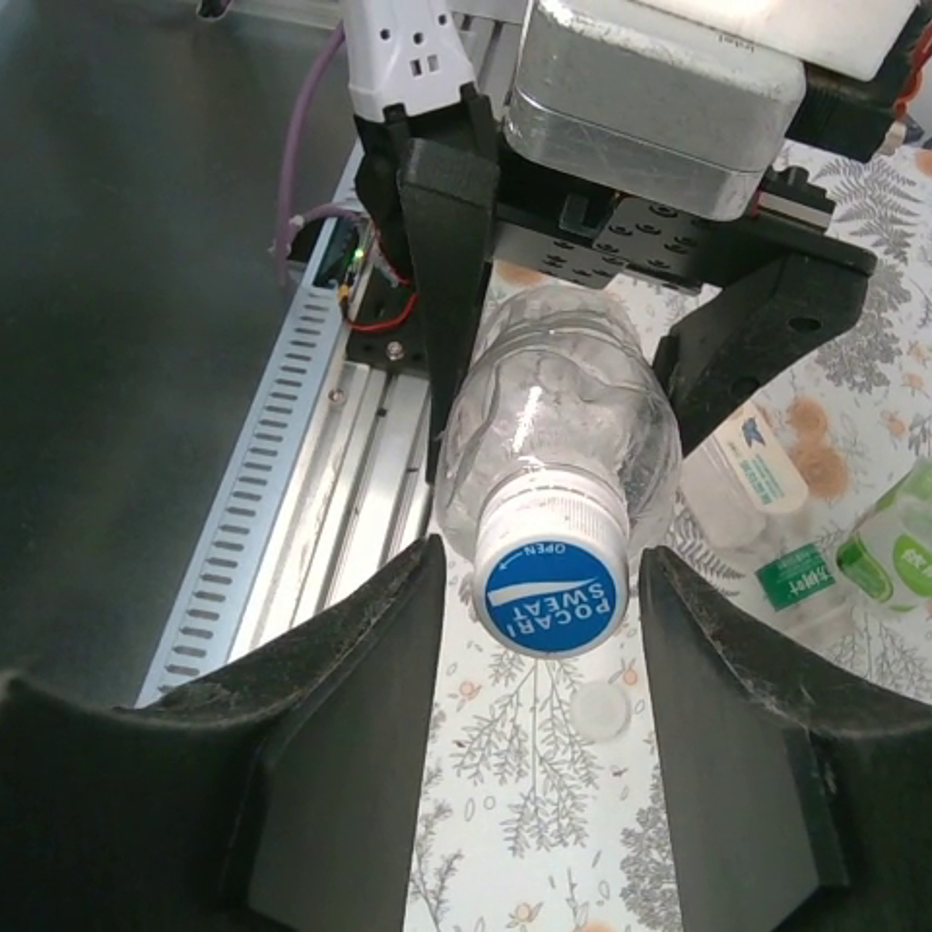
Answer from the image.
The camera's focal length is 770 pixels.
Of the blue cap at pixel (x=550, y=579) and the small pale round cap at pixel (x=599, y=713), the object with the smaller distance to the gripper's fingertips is the blue cap.
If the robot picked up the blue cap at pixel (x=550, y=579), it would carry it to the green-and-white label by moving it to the right in the frame.
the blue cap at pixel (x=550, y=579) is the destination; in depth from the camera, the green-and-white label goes closer
